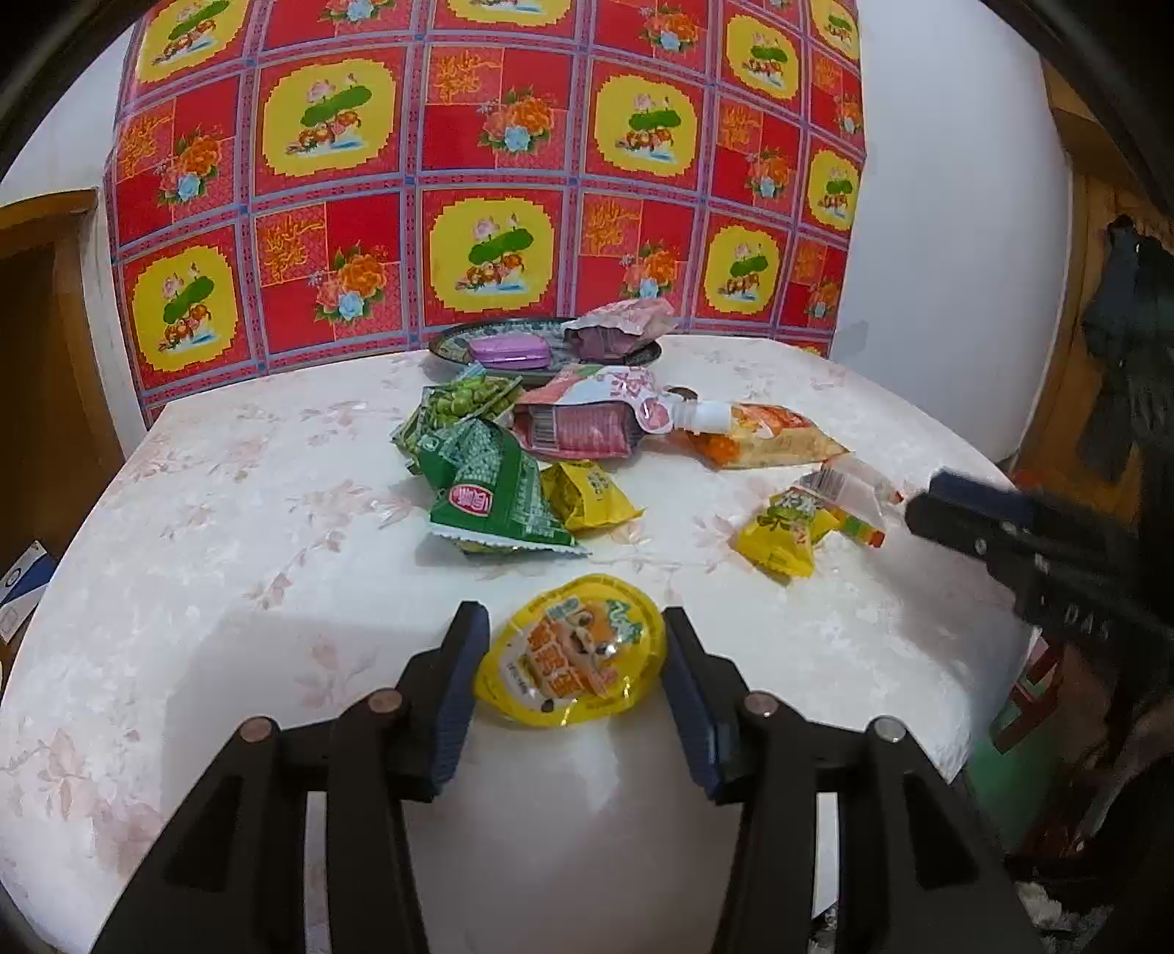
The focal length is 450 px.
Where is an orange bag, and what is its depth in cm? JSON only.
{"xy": [771, 434], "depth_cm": 21.1}
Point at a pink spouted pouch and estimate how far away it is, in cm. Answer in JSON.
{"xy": [588, 419], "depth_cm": 19.2}
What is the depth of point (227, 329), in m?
0.290
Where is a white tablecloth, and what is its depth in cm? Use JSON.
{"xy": [221, 514], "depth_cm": 16.2}
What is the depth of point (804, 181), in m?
0.394
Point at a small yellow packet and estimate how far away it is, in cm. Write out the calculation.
Location: (588, 496)
Endpoints: (552, 464), (612, 528)
Apparent span = √((612 - 552)² + (528 - 464)²) = 88 px
Actual span ≈ 3.3 cm
Distance from the camera = focal length × actual span / apparent span = 450 × 3.3 / 88 = 16.9 cm
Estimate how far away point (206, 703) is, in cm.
9.1
